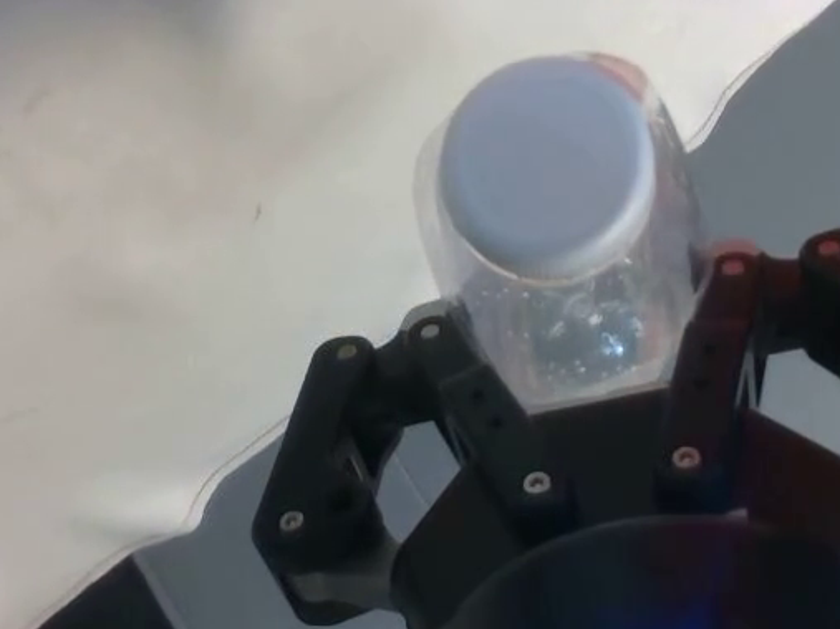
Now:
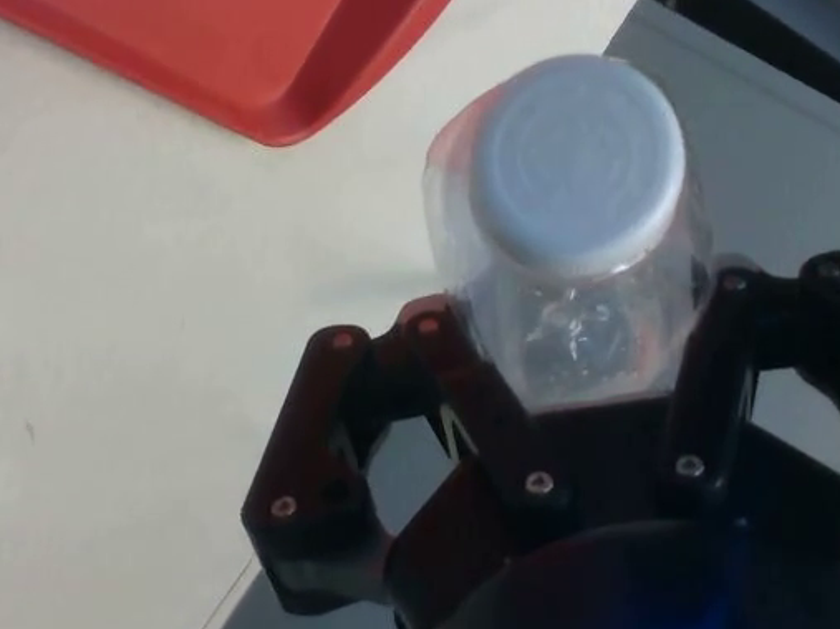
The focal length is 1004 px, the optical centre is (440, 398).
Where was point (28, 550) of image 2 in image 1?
[175, 343]
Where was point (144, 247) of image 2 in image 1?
[475, 34]
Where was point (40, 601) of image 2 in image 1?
[151, 396]
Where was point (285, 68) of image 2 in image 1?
out of view
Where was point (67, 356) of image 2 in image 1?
[337, 141]
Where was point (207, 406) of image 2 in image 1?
[401, 228]
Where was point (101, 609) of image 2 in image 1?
[192, 413]
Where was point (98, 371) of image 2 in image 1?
[349, 166]
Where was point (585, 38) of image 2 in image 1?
out of view
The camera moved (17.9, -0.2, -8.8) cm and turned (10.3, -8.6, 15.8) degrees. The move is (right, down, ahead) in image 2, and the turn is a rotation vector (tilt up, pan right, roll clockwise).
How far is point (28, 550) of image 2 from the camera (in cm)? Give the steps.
Match in image 1: (175, 343)
Lens distortion: small
Corrected for the turn = (175, 343) rotated by (-10.3, 8.6, -15.8) degrees = (347, 574)
Parallax in x = 347 - 28 = 319 px
Pixels from centre = 347 - 440 = -93 px
Depth = (focal length * move right - pixels from centre * move ahead) / parallax = (1004 * 17.9 - (-93) * (-8.8)) / 319 = (17971.6 - 818.4) / 319 = 17153.2 / 319 = 53.8 cm
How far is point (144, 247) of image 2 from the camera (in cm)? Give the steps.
Match in image 1: (475, 34)
Lens distortion: small
Corrected for the turn = (475, 34) rotated by (-10.3, 8.6, -15.8) degrees = (548, 207)
Parallax in x = 548 - 144 = 404 px
Pixels from centre = 548 - 440 = 108 px
Depth = (focal length * move right - pixels from centre * move ahead) / parallax = (1004 * 17.9 - 108 * (-8.8)) / 404 = (17971.6 - (-950.4)) / 404 = 18922 / 404 = 46.8 cm
